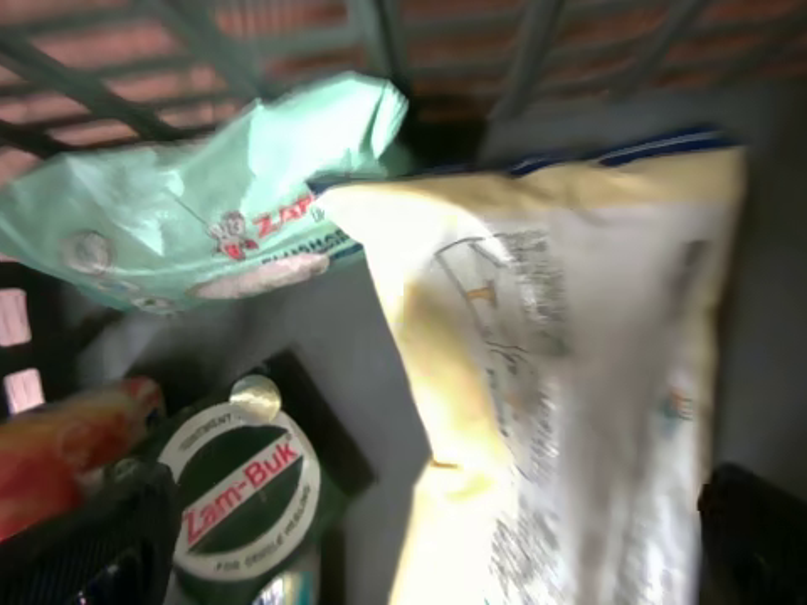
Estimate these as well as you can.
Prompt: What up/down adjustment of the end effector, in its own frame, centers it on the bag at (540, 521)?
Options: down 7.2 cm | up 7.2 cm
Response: down 7.2 cm

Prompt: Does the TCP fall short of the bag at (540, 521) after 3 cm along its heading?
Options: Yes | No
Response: Yes

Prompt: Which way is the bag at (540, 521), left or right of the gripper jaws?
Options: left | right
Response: right

